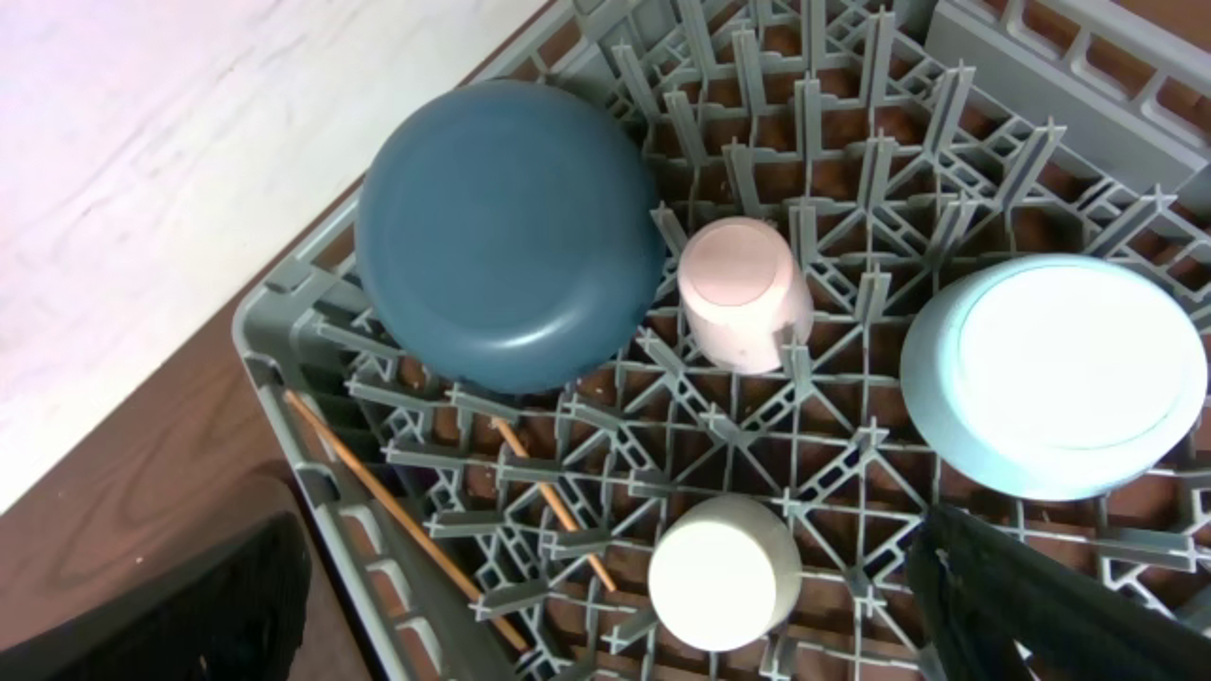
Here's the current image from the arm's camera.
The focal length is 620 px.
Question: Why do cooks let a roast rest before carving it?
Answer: Resting helps the meat hold on to its juices, so less runs out when it's cut.

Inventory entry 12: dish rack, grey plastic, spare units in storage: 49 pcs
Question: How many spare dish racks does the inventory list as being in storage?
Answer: The inventory lists 49 pcs in storage.

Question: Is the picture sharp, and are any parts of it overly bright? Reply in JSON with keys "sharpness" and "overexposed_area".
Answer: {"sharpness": "slightly soft", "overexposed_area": "the flat base of the pale blue bowl"}

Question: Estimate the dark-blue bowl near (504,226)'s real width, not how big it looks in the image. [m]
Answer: 0.182 m.

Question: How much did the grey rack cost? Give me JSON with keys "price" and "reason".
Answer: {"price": null, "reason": "The price can't be told from the photo."}

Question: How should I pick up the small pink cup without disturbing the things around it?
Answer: Grip it gently by its sides and lift it straight up, clear of the rack's prongs.

